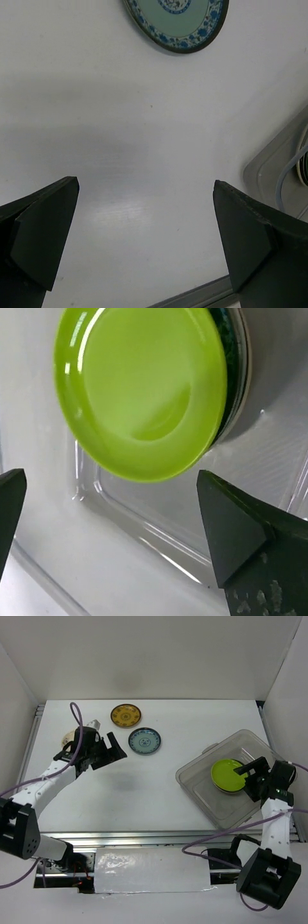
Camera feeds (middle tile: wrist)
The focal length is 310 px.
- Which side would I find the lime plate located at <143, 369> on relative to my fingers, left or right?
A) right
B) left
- A) right
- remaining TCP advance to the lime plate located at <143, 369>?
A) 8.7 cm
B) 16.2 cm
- A) 8.7 cm
